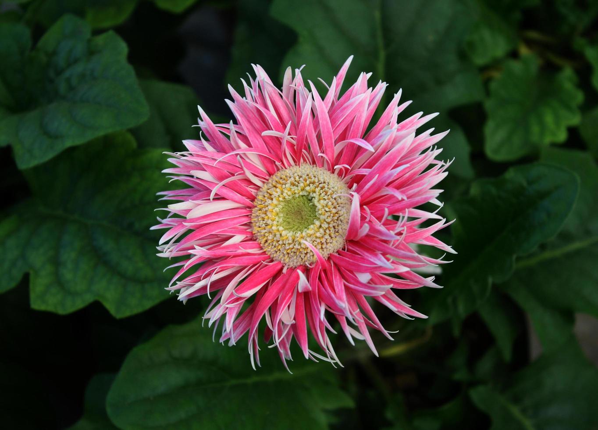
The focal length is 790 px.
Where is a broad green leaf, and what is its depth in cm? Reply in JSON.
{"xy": [501, 231], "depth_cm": 29.3}
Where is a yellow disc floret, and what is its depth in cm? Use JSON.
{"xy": [301, 213], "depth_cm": 25.4}
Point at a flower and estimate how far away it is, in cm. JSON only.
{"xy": [304, 213], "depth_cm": 25.4}
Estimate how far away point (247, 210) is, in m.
0.254
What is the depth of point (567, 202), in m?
0.279
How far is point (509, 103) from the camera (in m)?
0.352
